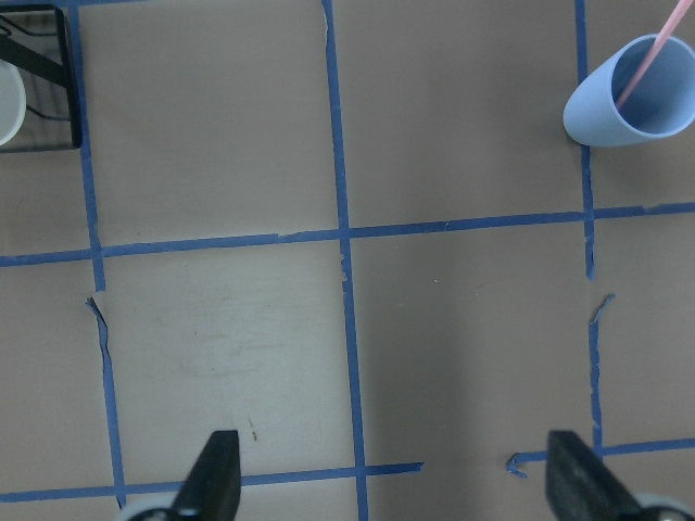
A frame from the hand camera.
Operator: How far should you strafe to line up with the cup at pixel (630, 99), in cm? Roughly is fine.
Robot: Right: 24 cm.
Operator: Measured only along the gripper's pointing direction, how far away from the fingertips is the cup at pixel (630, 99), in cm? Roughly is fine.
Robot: Roughly 33 cm.
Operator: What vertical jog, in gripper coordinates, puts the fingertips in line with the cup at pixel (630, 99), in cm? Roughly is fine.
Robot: Up: 17 cm.
